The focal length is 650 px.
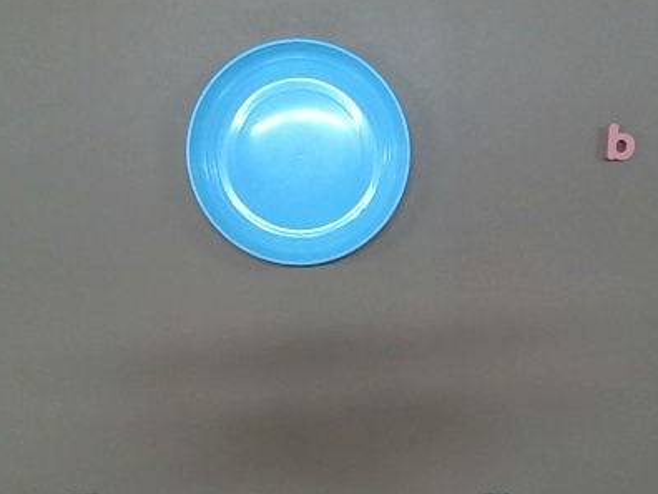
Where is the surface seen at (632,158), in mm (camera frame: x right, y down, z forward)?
(282, -82, 597)

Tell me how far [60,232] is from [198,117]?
6.76 inches

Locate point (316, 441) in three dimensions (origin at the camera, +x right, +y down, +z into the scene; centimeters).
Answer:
(-1.2, 18.9, 62.2)

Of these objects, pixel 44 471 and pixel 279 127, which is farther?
pixel 44 471

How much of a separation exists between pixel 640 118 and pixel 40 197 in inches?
22.07

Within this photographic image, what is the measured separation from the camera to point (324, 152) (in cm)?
58.8

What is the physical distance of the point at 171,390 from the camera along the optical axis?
0.62m

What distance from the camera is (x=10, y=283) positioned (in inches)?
23.91

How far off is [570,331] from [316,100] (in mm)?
324

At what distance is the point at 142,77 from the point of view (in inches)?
23.21

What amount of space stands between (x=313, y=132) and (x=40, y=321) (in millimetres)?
314

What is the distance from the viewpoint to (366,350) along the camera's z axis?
614 millimetres

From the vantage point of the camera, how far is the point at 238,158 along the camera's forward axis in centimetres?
58.7

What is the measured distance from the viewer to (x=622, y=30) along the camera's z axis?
0.59 m

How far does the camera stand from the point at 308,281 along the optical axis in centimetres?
60.7

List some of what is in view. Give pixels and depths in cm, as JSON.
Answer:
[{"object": "blue plate", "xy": [298, 152], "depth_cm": 58.8}]
